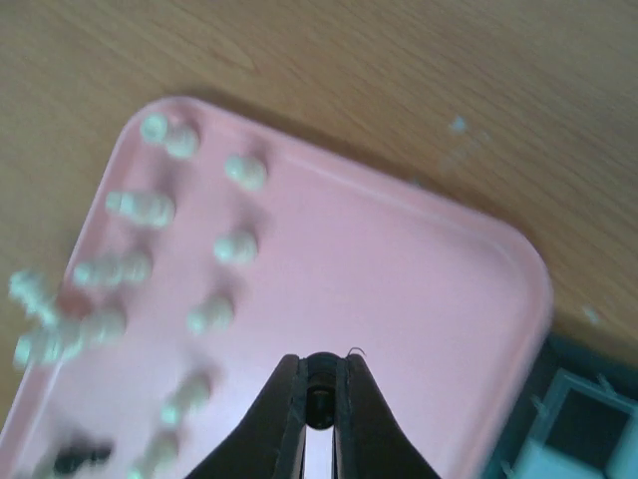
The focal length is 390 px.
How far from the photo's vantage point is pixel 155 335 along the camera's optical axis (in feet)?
0.673

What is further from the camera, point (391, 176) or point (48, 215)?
point (48, 215)

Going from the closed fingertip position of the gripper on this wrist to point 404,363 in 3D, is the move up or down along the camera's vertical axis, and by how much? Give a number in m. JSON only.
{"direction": "down", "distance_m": 0.026}

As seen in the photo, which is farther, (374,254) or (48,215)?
(48,215)

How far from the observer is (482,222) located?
0.570ft

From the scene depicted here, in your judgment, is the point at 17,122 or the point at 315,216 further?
the point at 17,122

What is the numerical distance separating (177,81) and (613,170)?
0.219 m

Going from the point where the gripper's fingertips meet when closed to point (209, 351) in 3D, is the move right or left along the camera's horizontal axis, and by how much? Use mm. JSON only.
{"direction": "left", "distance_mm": 58}

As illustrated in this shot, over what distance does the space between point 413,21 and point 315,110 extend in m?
0.064

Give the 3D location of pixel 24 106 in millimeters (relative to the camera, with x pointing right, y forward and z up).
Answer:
(-169, 221, 76)

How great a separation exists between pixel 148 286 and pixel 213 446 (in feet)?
0.294

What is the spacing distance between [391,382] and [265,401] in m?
0.135

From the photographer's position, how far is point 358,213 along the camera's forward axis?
19.1 centimetres

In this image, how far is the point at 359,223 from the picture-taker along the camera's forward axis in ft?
0.626

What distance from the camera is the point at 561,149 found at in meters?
0.180

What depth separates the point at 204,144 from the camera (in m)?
0.203

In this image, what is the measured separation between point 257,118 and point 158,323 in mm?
120

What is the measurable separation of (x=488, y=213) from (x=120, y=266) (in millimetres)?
190

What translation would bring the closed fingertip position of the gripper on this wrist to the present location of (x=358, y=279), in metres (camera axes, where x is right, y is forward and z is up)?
(0.018, 0.095, 0.014)

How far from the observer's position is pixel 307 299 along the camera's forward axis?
194 millimetres

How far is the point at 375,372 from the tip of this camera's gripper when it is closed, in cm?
10.1

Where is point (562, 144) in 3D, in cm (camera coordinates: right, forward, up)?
(11.3, 18.0, 4.4)

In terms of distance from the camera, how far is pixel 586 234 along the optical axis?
0.178 m

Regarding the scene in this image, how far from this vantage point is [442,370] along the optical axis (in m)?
0.184

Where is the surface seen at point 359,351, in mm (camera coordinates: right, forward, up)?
(19, 190, -55)
